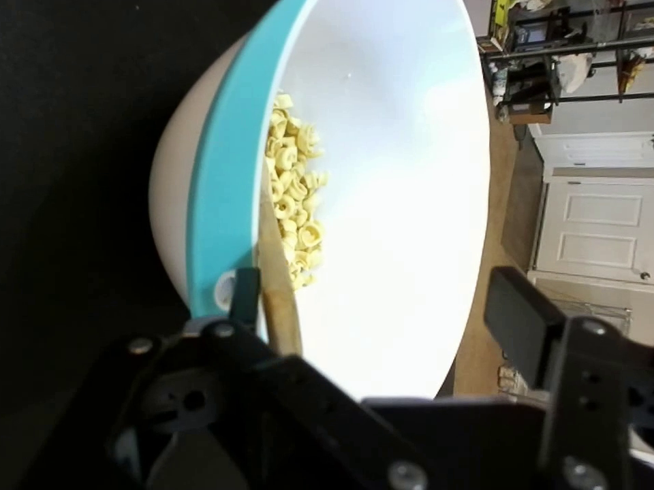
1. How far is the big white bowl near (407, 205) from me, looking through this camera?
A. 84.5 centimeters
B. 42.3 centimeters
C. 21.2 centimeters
B.
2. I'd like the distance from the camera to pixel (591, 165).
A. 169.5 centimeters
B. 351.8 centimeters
B.
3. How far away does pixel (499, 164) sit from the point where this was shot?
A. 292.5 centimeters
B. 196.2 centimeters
A.
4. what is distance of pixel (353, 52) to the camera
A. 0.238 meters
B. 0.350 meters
B.
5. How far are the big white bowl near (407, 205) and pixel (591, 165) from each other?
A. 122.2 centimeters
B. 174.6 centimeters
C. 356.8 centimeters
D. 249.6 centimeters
C.
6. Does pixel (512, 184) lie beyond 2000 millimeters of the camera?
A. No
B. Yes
B.
